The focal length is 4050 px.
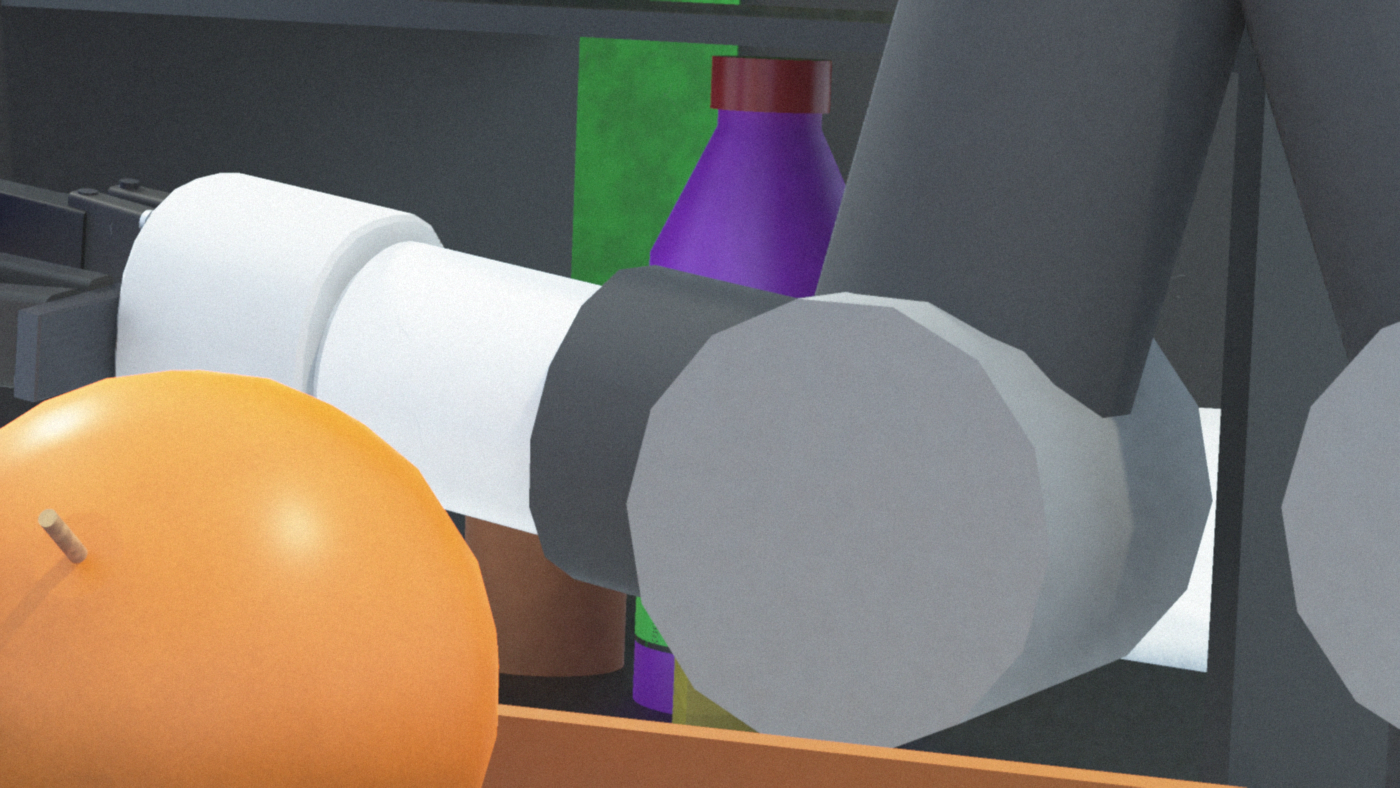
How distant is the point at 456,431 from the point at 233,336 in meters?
0.053

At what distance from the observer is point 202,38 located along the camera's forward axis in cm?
109.0

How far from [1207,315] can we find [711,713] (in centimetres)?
94.5

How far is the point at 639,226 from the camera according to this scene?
186.8 centimetres

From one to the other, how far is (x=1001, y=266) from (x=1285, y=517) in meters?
0.070

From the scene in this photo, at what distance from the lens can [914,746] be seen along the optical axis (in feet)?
3.195

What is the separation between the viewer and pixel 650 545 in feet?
2.447

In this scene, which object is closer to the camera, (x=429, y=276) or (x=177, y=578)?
(x=177, y=578)

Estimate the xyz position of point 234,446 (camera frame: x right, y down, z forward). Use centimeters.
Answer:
(-5.9, 0.7, 51.6)

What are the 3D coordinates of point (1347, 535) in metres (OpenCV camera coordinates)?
(0.113, 0.025, 0.705)

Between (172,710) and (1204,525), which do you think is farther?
(1204,525)

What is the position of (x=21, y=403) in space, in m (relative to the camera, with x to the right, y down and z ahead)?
(-0.176, 0.002, 1.050)

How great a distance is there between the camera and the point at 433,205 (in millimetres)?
1171

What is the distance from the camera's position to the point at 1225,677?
823 mm

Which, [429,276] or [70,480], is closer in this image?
[70,480]

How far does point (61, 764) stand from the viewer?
0.501 metres

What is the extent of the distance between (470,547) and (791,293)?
0.127 m

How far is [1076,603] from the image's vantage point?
73.5cm

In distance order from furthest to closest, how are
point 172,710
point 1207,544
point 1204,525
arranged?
1. point 1207,544
2. point 1204,525
3. point 172,710

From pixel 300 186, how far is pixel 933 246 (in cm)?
42.1

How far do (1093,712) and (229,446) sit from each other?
542 mm

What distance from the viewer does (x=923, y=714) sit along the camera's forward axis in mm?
725

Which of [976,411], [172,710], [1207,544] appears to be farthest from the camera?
[1207,544]
